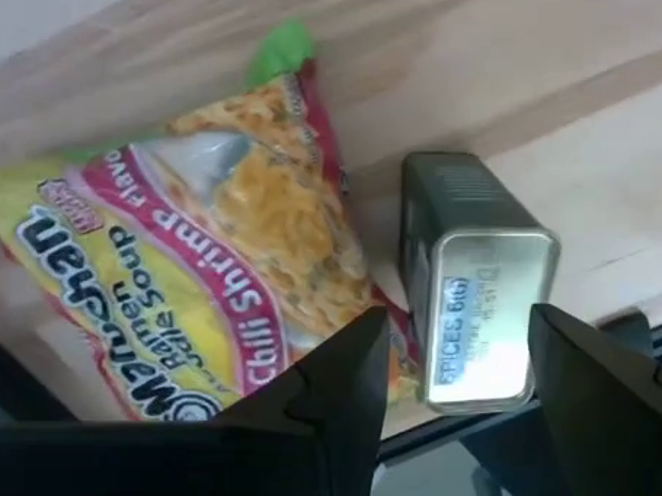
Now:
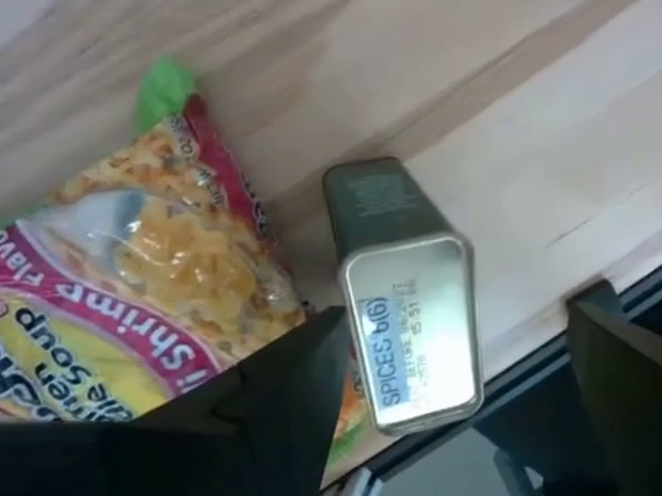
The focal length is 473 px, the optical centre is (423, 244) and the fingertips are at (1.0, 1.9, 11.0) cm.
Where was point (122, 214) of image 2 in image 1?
[229, 156]
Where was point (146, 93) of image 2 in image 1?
[267, 49]
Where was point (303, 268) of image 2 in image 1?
[365, 242]
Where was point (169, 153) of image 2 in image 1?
[281, 108]
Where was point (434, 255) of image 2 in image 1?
[522, 248]
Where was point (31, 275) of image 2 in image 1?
[135, 196]
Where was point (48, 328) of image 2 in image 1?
[136, 249]
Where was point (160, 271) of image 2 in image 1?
[251, 216]
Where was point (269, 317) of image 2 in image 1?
[338, 281]
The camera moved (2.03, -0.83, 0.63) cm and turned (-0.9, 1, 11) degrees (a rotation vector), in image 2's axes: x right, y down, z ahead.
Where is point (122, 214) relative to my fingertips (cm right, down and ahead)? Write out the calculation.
Same point in image 1: (229, 156)
Lens distortion: small
Corrected for the turn = (229, 156) rotated by (0.9, -1, -11) degrees = (205, 188)
Shift in x = 205 - 122 = 83 px
Pixels from centre = 205 - 423 = -218 px
Depth = (focal length × move right - pixels from centre × move ahead) / shift = (473 × 2.03 - (-218) × 0.63) / 83 = (960.19 - (-137.34)) / 83 = 1097.53 / 83 = 13.2 cm
Right of the camera = (x - centre x) × depth / focal length = (122 - 423) × 13.2 / 473 = -8.4 cm
Down from the camera = (y - centre y) × depth / focal length = (214 - 244) × 13.2 / 473 = -0.8 cm
Offset = (right, down, depth) - fingertips = (-8.4, -0.8, 13.2) - (1.0, 1.9, 11.0) = (-9.4, -2.7, 2.2) cm
Between the fingers? no
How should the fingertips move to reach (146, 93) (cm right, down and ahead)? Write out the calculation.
Same point in image 1: (267, 49)
Lens distortion: small
Corrected for the turn = (267, 49) rotated by (0.9, -1, -11) degrees = (221, 74)
Shift in x = 221 - 146 = 75 px
Pixels from centre = 221 - 423 = -202 px
Depth = (focal length × move right - pixels from centre × move ahead) / shift = (473 × 2.03 - (-202) × 0.63) / 75 = (960.19 - (-127.26)) / 75 = 1087.45 / 75 = 14.5 cm
Right of the camera = (x - centre x) × depth / focal length = (146 - 423) × 14.5 / 473 = -8.5 cm
Down from the camera = (y - centre y) × depth / focal length = (93 - 244) × 14.5 / 473 = -4.6 cm
Offset = (right, down, depth) - fingertips = (-8.5, -4.6, 14.5) - (1.0, 1.9, 11.0) = (-9.5, -6.5, 3.5) cm
Between the fingers? no
